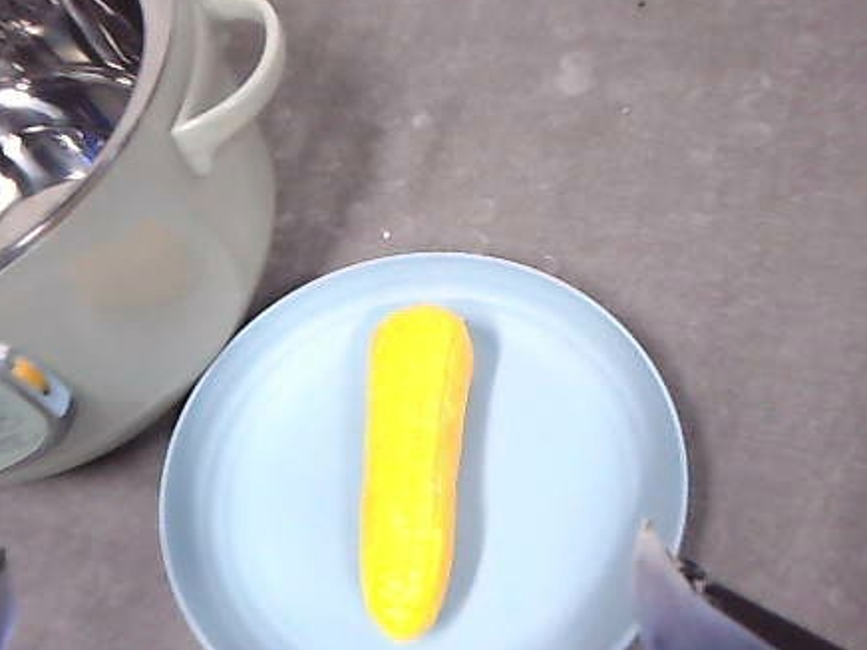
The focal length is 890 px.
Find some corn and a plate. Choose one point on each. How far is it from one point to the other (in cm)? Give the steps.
Corn: pixel (422, 350), depth: about 34.5 cm
Plate: pixel (573, 426), depth: about 35.3 cm
Difference across the image: about 6.7 cm
Depth difference = 35.3 - 34.5 = 0.8 cm
Distance = sqrt(difference across the image^2 + depth difference^2) = sqrt(6.7^2 + 0.8^2) = 6.7 cm
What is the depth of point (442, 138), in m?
0.449
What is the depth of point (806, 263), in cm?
36.6
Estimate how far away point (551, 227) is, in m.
0.406
